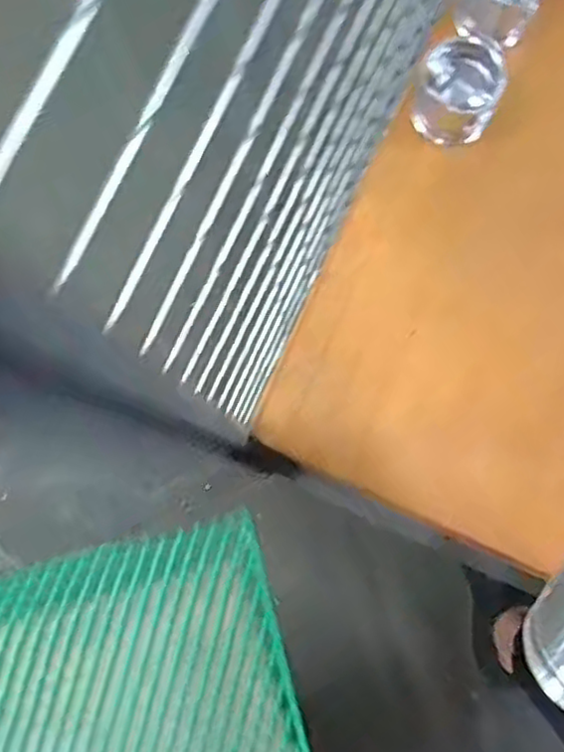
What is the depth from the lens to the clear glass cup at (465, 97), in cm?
79.2
